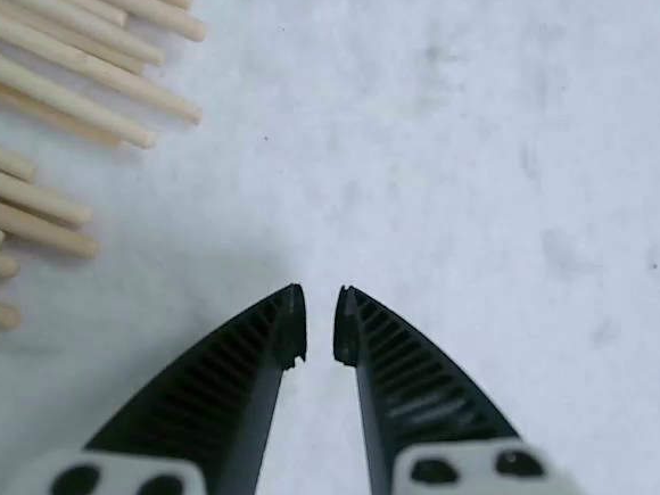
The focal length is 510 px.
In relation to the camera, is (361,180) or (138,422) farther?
(361,180)

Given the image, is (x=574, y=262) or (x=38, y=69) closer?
(x=38, y=69)

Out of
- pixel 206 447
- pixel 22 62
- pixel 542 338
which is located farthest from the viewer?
pixel 542 338

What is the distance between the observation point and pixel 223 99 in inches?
6.21

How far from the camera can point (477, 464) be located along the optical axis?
7.8cm

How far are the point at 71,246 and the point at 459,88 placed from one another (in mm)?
139

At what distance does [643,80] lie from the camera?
21.7 centimetres

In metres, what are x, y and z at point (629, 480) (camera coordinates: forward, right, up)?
(0.211, 0.124, -0.096)

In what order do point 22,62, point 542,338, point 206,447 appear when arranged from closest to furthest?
1. point 206,447
2. point 22,62
3. point 542,338

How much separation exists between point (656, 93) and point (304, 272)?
17.5cm

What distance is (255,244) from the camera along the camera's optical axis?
0.160 m

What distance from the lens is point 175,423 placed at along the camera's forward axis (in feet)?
0.300

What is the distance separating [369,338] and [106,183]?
3.47 inches

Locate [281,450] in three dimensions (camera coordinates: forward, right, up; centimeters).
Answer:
(16.3, -1.5, -6.4)

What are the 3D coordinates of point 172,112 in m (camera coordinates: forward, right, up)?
(0.149, -0.045, 0.039)

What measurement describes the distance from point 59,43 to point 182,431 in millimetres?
105

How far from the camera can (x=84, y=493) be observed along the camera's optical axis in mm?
74

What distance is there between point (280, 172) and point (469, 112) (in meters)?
0.076

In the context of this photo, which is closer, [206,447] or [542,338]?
[206,447]

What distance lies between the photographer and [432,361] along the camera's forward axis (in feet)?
0.343

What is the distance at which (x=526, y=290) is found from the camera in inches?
7.65

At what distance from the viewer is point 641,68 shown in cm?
21.7

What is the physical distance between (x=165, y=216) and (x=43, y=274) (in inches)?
1.37
